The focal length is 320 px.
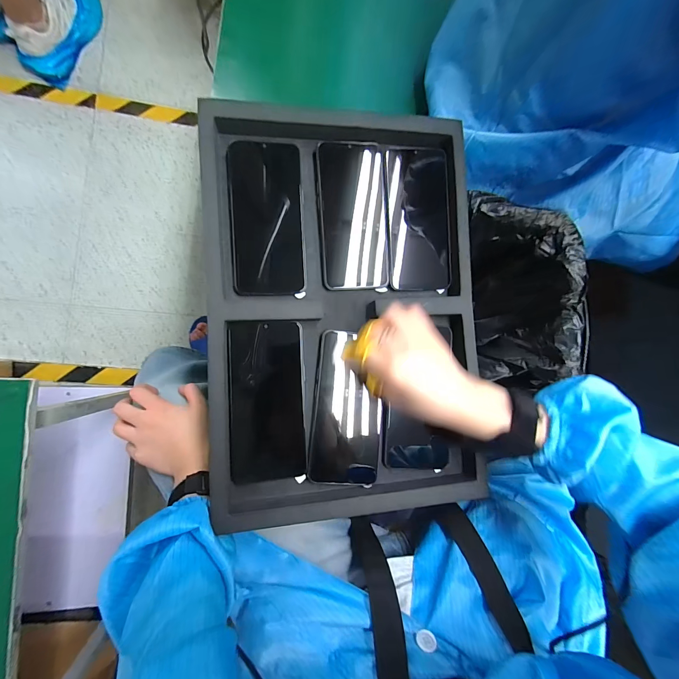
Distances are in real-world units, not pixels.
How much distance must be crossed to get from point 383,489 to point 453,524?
133mm

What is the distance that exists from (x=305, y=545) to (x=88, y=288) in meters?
0.867

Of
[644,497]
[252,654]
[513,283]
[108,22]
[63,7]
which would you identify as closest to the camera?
[644,497]

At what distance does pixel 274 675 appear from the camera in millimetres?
339

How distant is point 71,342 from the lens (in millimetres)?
834

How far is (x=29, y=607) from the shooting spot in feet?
2.121

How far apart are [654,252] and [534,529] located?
44.5 cm

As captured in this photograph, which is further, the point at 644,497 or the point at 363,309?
the point at 363,309

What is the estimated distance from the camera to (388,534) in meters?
0.461

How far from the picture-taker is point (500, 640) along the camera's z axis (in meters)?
0.325

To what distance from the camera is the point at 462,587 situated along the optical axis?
1.143 ft

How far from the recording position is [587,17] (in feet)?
0.971

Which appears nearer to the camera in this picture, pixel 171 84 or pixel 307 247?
pixel 307 247

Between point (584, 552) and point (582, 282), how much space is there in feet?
1.183

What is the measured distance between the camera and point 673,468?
0.245m

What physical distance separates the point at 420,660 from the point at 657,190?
0.645 meters

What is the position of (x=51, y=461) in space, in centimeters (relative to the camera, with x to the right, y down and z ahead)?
(-62.2, 26.4, 68.7)

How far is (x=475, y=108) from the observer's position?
1.449ft

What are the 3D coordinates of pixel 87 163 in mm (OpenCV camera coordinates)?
(-690, -481, 870)

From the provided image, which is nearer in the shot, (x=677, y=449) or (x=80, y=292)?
(x=677, y=449)

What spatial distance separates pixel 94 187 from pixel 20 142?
0.209m

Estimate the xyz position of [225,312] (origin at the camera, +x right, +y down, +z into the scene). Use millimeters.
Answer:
(-113, -27, 315)

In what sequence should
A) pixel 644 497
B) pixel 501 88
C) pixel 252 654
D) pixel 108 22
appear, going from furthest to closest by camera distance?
pixel 108 22 > pixel 501 88 > pixel 252 654 > pixel 644 497
